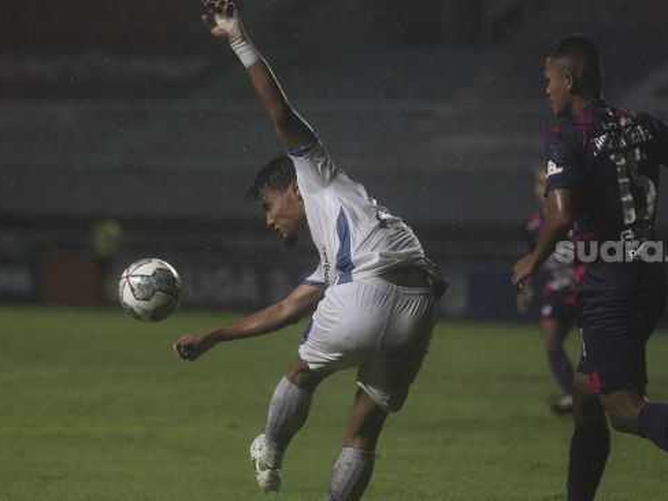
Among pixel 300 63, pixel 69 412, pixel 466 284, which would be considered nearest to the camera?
pixel 69 412

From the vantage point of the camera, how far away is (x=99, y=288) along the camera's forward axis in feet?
158

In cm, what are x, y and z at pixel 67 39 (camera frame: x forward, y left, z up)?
(5383, 520, 413)

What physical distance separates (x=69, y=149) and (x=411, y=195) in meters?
8.28

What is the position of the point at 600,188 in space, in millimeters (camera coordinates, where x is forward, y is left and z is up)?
(11572, -1118, 262)

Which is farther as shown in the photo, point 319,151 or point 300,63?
point 300,63

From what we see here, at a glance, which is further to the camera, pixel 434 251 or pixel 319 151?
pixel 434 251

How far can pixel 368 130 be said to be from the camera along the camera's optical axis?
48439mm

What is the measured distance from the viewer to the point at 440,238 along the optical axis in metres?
48.2

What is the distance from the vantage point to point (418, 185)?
47.7 meters

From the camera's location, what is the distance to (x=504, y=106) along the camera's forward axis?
1880 inches

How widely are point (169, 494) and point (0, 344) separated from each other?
19.7 metres

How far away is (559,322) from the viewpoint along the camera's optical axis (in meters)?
22.5

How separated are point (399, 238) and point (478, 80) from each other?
38.6 metres

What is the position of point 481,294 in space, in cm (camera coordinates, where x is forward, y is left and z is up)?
(4313, -230, -70)

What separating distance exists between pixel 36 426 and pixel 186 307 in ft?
85.4

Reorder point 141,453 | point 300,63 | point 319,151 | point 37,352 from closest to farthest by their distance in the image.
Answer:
1. point 319,151
2. point 141,453
3. point 37,352
4. point 300,63

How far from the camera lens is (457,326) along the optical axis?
42.0 metres

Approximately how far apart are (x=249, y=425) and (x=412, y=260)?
30.1ft

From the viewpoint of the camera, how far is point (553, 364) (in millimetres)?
22206

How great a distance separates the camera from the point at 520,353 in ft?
111

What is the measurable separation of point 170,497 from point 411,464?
2.98 meters
